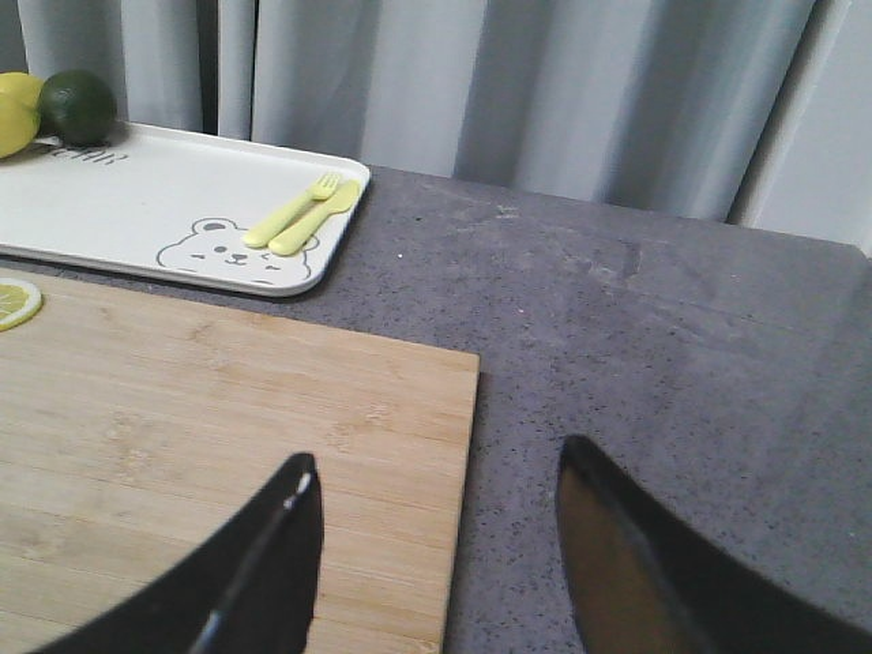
If one arm comes in from the left edge of the photo and another from the right, which arm is farther from the wooden board at (153, 409), right or left? Format: JSON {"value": "right"}
To push the lemon at (29, 300) off the nearer of the photo's left and right edges, which side of it do I poke, left or right? Format: JSON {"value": "right"}
